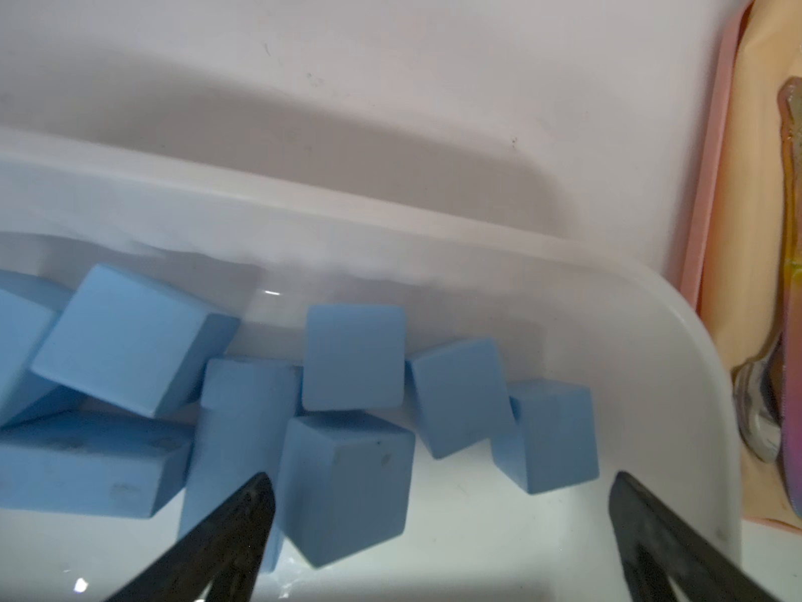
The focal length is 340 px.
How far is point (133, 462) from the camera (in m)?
0.087
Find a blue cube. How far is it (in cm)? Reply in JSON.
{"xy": [353, 377], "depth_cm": 10.3}
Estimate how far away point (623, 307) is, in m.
0.099
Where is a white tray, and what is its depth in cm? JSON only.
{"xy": [660, 387], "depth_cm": 10.8}
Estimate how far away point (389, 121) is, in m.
0.147
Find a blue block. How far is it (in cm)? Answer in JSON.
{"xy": [129, 345], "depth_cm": 8.9}
